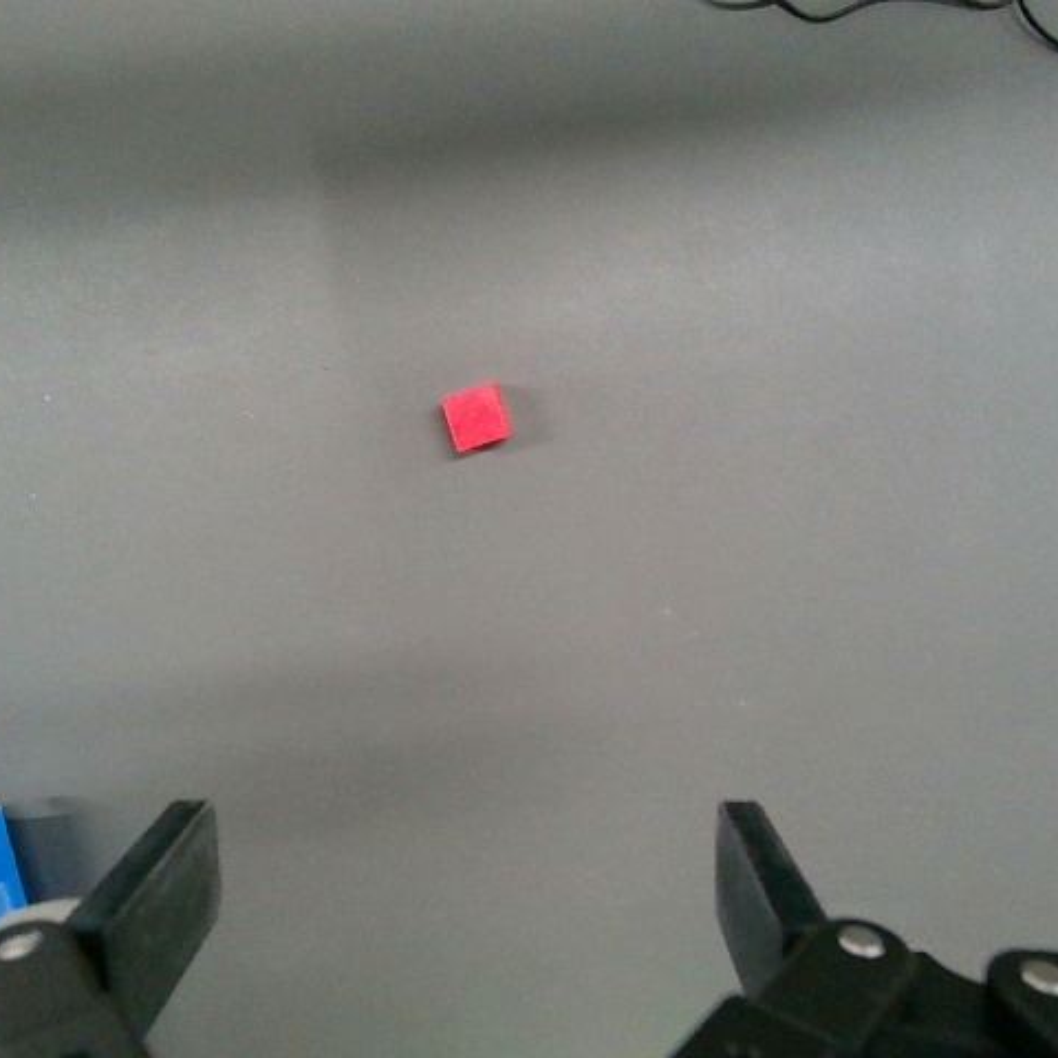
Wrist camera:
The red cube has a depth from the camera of twenty-two inches.
